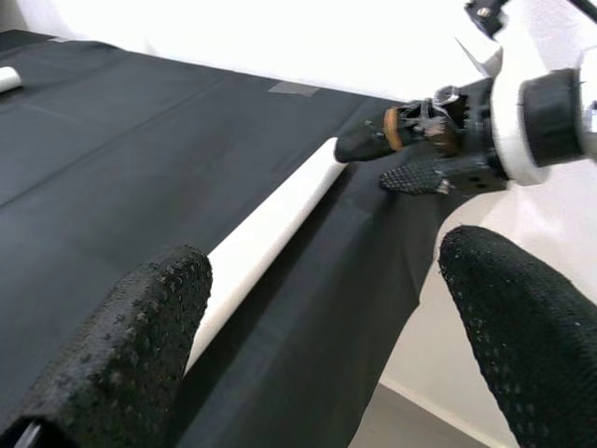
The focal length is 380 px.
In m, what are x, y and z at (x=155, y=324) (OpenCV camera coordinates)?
(-0.027, 0.019, 0.069)

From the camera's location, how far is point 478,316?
84 millimetres

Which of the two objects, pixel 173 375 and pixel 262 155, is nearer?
pixel 173 375

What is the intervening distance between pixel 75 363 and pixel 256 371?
166 millimetres

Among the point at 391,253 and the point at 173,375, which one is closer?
the point at 173,375

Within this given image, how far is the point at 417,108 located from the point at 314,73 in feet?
0.871

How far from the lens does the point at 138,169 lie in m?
0.369

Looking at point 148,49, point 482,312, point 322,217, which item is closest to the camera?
point 482,312

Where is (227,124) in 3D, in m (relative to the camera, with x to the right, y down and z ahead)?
(-0.085, -0.108, 0.433)

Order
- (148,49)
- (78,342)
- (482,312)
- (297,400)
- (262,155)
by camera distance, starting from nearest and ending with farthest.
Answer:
1. (78,342)
2. (482,312)
3. (297,400)
4. (262,155)
5. (148,49)

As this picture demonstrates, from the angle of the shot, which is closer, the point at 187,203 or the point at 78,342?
the point at 78,342

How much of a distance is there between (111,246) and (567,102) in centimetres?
30.3

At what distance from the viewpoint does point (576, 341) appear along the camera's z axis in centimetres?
6.1

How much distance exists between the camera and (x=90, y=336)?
0.062 meters

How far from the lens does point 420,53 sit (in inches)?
15.56

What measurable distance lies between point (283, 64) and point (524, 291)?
48.7 centimetres

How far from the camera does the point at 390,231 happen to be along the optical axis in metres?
0.296

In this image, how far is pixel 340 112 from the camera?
44.0 centimetres

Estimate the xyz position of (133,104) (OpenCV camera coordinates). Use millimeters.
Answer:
(-213, -147, 484)

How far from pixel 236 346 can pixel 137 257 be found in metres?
0.110

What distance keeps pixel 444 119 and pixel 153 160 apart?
0.919ft

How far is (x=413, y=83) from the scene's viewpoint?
0.418 meters

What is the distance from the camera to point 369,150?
0.287m
